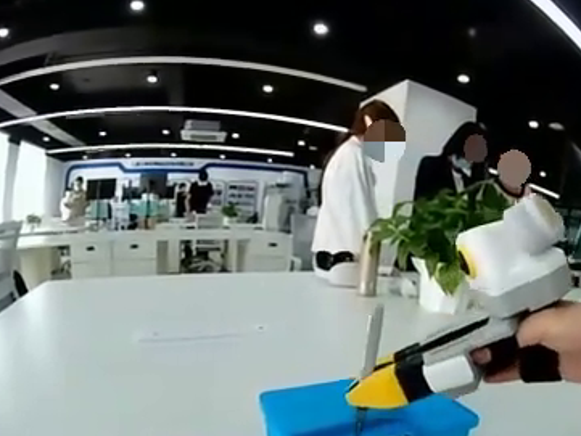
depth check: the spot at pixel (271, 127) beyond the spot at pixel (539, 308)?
Yes
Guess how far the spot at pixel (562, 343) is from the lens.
~0.15 meters
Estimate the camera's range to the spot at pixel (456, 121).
~3.02 meters
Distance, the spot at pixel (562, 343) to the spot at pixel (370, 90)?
~3.87 meters
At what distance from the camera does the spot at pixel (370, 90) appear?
~3.64 meters
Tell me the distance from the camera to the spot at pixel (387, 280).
~1.10 meters
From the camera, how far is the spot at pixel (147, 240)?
~2.46 meters
